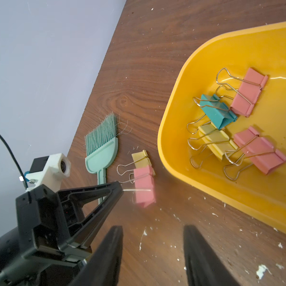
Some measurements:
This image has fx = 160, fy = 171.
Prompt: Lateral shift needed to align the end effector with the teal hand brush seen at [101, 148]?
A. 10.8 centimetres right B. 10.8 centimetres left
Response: B

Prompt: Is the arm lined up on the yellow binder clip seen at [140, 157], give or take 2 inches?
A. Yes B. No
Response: B

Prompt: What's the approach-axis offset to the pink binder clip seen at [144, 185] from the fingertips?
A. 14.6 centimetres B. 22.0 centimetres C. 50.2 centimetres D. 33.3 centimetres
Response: A

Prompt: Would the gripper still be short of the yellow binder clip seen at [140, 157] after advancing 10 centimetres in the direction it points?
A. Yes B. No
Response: A

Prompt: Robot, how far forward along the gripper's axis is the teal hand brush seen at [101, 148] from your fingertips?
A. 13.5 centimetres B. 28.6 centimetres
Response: B

